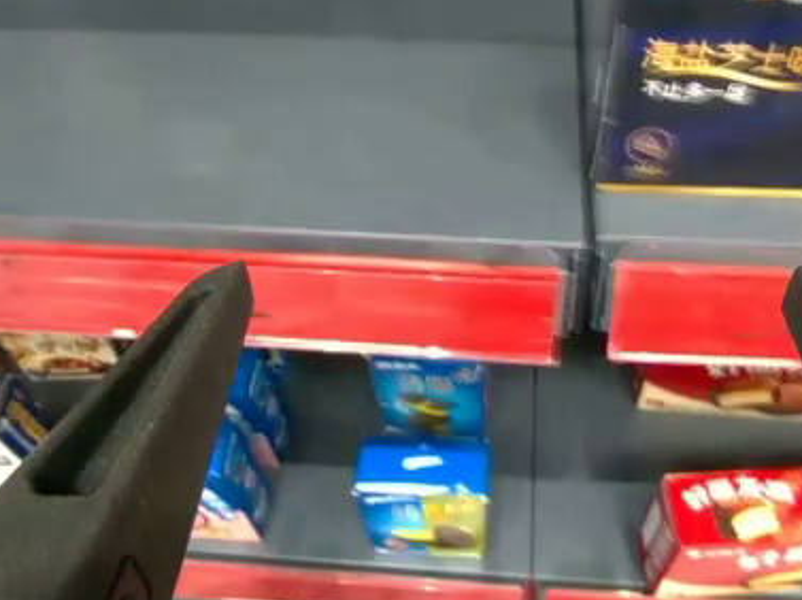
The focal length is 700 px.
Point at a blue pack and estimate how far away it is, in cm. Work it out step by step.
Position in the image: (422, 481)
Edge pixels: (353, 493), (487, 498)
Span in the image = sqrt((487 - 353)^2 + (498 - 493)^2) = 134 px
Actual span ≈ 8.9 cm
Depth = focal length * actual span / span in the image = 700 * 8.9 / 134 = 46.5 cm
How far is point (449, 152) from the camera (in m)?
0.266
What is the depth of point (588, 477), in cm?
58.1
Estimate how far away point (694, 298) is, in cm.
23.6
